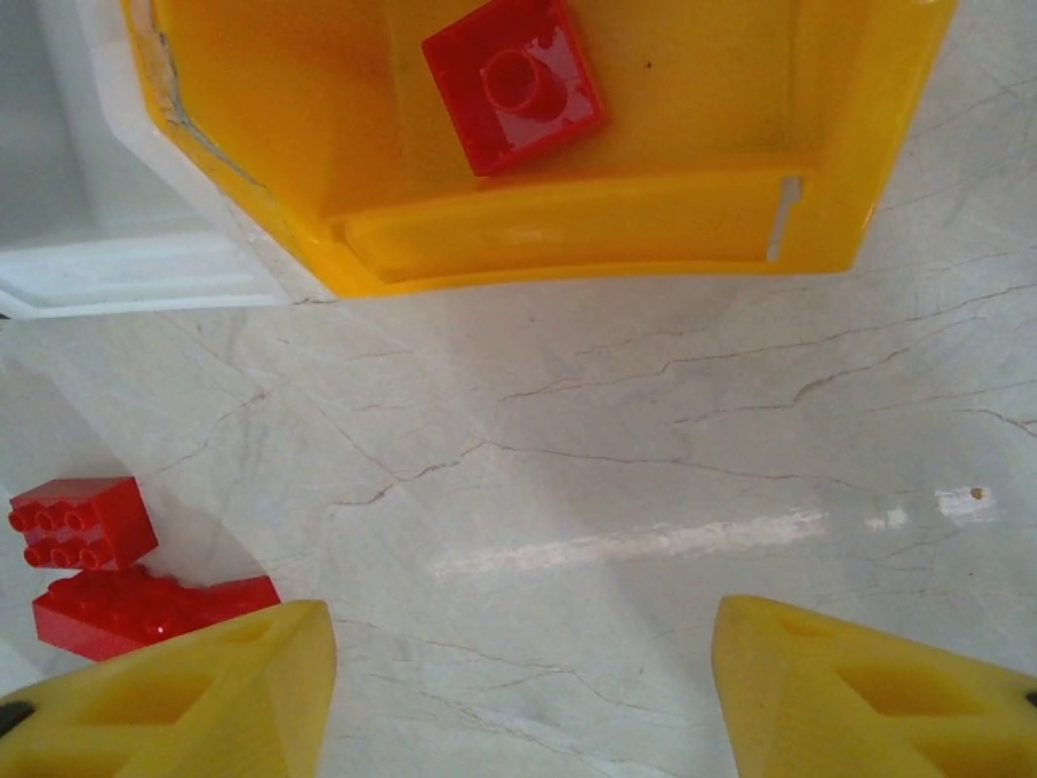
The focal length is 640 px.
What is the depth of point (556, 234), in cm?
13.3
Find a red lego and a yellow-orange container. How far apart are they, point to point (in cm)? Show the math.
Red lego: at (516, 81), depth ~ 14.3 cm
Yellow-orange container: at (567, 227), depth ~ 13.1 cm
Difference in the image plane ~ 3.8 cm
Depth difference = 14.3 - 13.1 = 1.2 cm
Distance = sqrt(difference in the image plane**2 + depth difference**2) = sqrt(3.8**2 + 1.2**2) = 4.0 cm
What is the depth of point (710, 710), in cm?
20.5
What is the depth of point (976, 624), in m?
0.17
